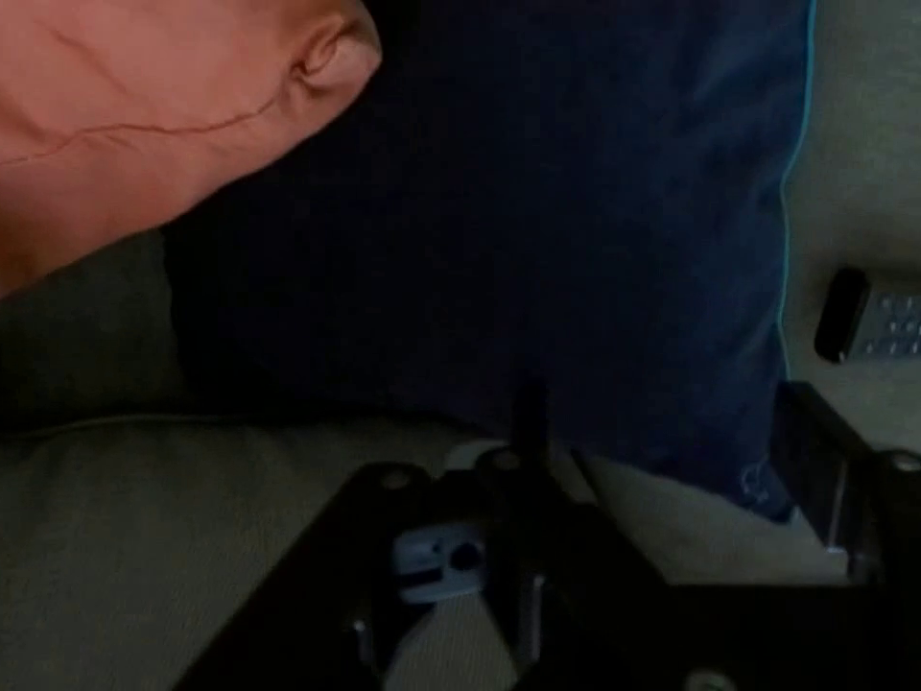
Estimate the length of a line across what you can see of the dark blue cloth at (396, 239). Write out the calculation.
Real span ≈ 37.7 cm
Edge pixels: (167, 229), (784, 257)
Apparent span = sqrt((784 - 167)^2 + (257 - 229)^2) = 618 px
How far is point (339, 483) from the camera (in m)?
0.452
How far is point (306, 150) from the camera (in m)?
0.360
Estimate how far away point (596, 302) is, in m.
0.366
